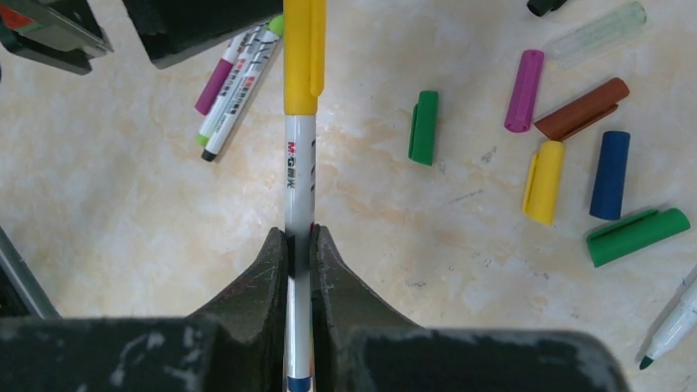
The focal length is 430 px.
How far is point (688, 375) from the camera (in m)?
0.189
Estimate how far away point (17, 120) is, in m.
0.417
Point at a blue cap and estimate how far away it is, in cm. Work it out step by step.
Pixel: (608, 190)
Edges: (604, 218), (615, 131)
Apparent size = sqrt((615 - 604)^2 + (218 - 131)^2) = 88 px
Actual size ≈ 4.1 cm
Distance = focal length * actual size / apparent size = 430 * 4.1 / 88 = 20.0 cm
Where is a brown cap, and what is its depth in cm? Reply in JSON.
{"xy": [570, 119], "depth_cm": 20.9}
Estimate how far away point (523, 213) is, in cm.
22.3
